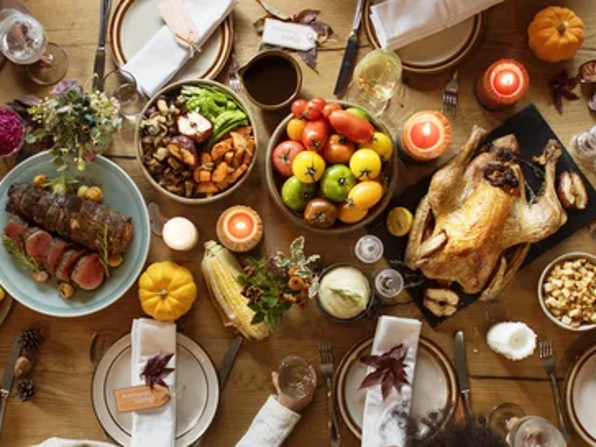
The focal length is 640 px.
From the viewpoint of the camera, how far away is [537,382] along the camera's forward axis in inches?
91.0

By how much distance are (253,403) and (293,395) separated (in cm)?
16

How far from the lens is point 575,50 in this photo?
2320 millimetres

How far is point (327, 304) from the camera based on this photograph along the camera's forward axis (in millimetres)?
2187

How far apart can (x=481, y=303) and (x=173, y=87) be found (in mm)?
1320

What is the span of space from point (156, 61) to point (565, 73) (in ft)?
4.83

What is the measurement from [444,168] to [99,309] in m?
1.26

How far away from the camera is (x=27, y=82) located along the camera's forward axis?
2.32 metres

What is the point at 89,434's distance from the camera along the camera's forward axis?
2.25 meters

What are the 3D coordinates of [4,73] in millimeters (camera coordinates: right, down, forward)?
(-1090, -557, 2316)

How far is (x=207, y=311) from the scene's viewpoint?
2.27m

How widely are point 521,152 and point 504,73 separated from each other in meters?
0.30

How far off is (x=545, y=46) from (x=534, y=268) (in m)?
0.78

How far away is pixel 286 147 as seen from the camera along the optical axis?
2103 mm

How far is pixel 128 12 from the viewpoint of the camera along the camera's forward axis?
231 cm

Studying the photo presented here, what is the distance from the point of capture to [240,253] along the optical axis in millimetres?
2262

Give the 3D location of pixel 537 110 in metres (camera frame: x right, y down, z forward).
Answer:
(0.86, -0.41, 2.36)

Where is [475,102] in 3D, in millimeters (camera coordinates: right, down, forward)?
(646, -441, 2376)
